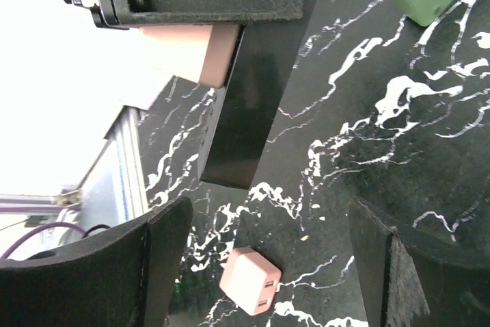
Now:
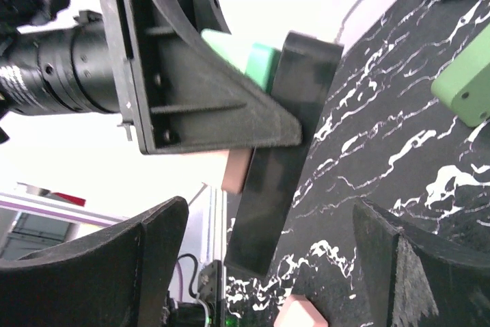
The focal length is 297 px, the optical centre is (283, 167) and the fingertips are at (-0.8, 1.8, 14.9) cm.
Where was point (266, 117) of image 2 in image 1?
out of view
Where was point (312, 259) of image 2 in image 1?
[253, 205]
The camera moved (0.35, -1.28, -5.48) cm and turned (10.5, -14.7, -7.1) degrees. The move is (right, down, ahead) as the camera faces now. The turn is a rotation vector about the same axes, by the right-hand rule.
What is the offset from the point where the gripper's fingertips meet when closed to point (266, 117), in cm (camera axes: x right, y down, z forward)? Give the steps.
Match in image 1: out of view, so can't triangulate
Estimated depth ~ 15.8 cm
Right of the camera = (x - centre x) * depth / focal length = (266 - 283) * 15.8 / 297 = -0.9 cm
Down from the camera = (y - centre y) * depth / focal length = (117 - 167) * 15.8 / 297 = -2.7 cm
Offset = (right, down, depth) - fingertips = (-0.9, -2.7, 15.8) - (-0.8, 1.8, 14.9) = (-0.1, -4.5, 0.9) cm
Would closing now pinch that exact spot? no
